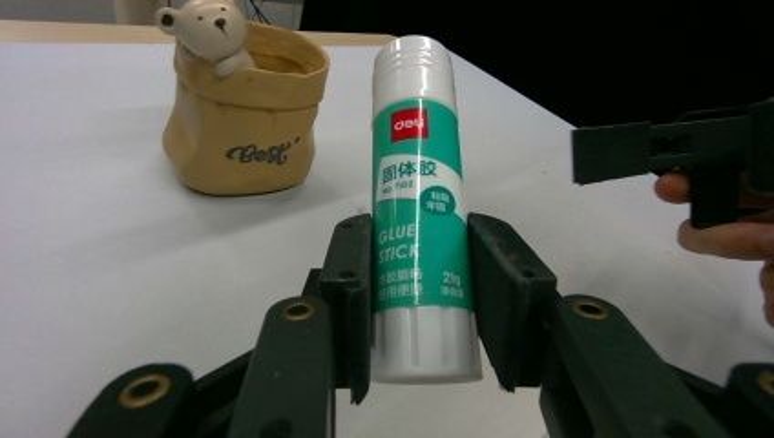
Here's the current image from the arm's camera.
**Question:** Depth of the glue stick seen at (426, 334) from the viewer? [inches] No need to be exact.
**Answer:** About 3in from the camera.

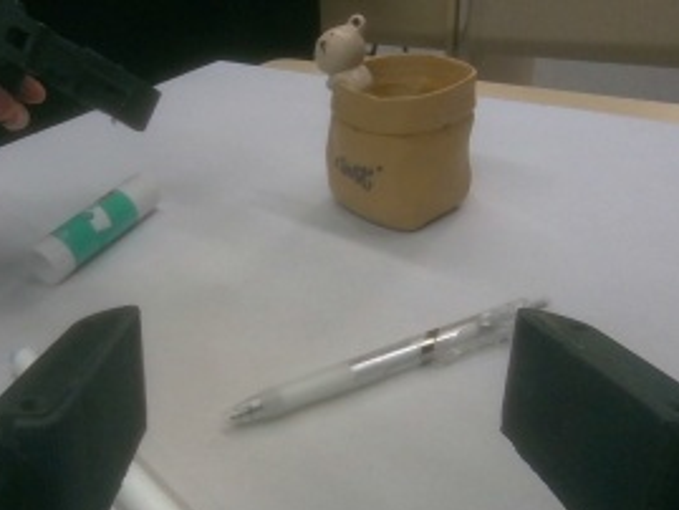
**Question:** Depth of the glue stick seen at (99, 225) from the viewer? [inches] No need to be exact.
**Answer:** About 13in from the camera.

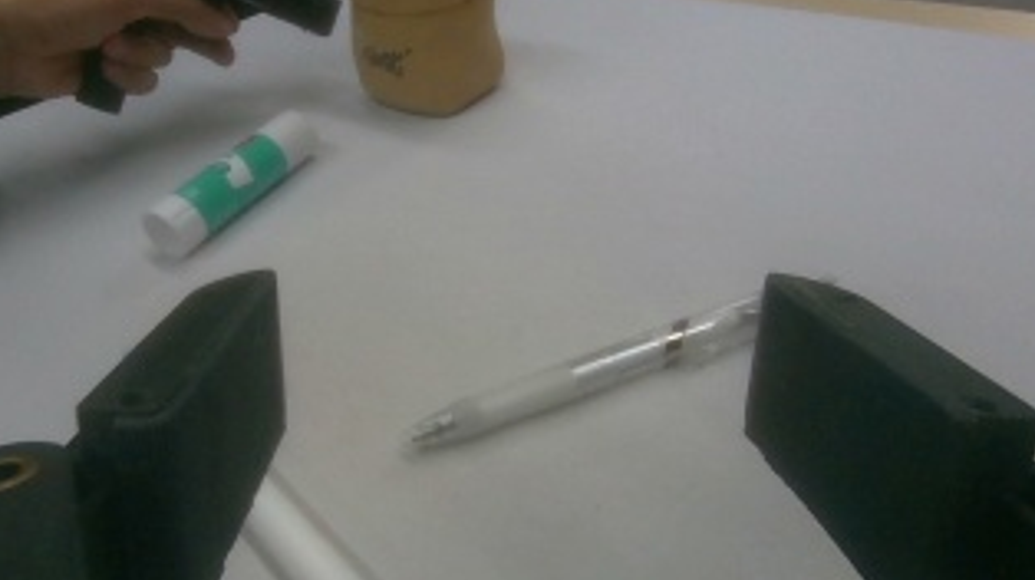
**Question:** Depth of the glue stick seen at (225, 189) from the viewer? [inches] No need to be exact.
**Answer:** About 13in from the camera.

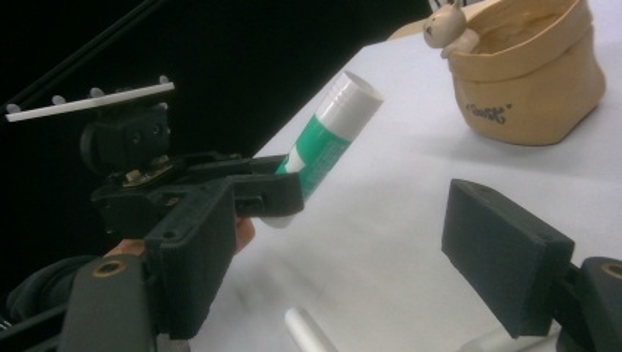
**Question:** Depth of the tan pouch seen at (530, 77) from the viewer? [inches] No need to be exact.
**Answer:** About 7in from the camera.

